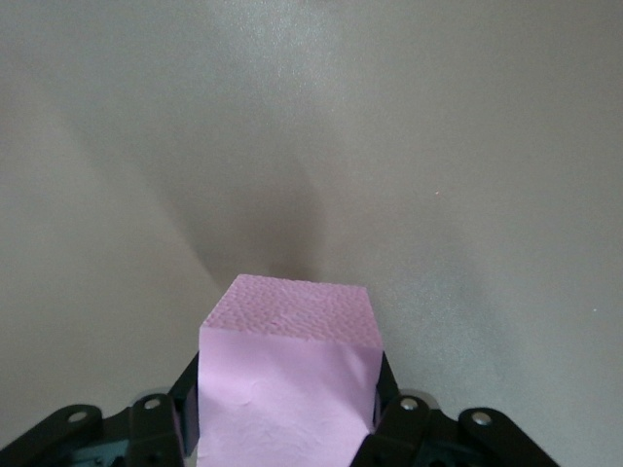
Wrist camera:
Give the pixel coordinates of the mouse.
This image doesn't seem to have a mouse in it.
What distance separates the pink block from the camera (m)?
about 0.125 metres
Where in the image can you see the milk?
I can't spot any milk.
